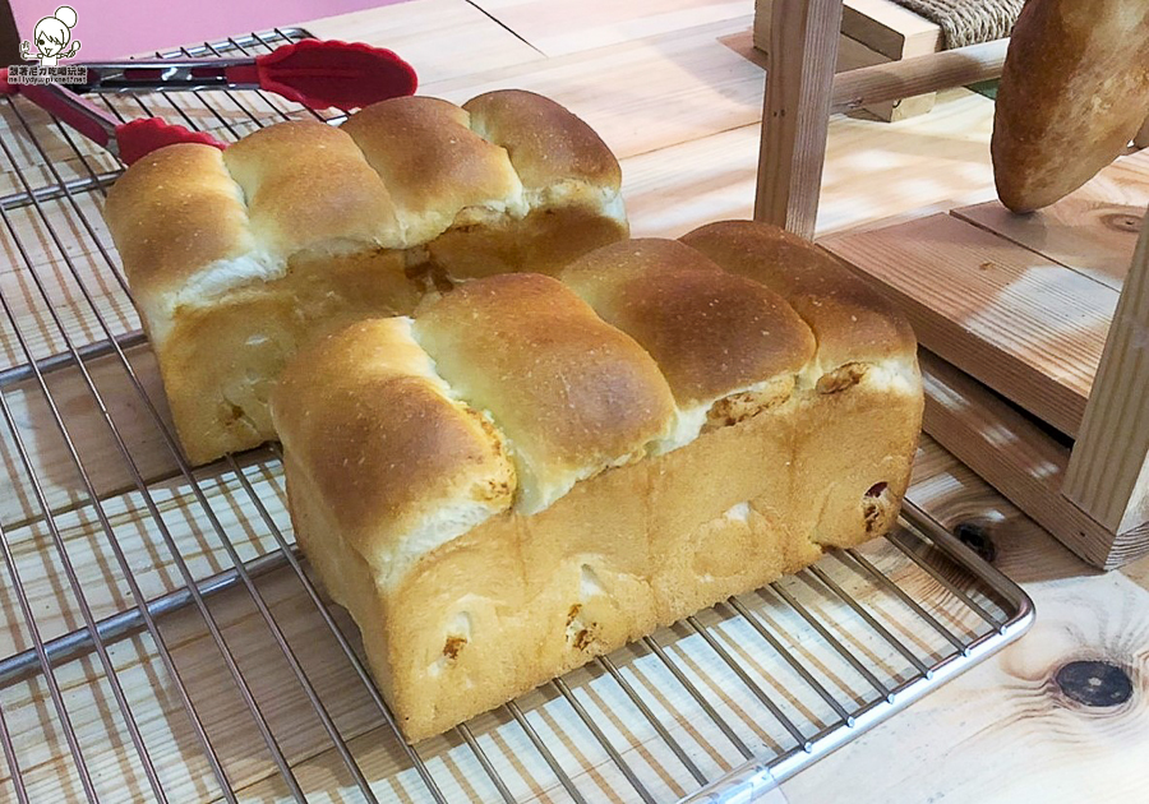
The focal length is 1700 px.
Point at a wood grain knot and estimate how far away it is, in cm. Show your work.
Pixel: (1094, 683)
Endpoints: (1053, 677), (1131, 689)
Span in the image = √((1131 - 1053)² + (689 - 677)²) = 79 px
Physical span ≈ 2.4 cm
Depth = focal length × physical span / span in the image = 1700 × 2.4 / 79 = 51.6 cm
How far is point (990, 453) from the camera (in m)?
0.584
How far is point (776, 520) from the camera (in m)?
0.537
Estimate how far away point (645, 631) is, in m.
0.527
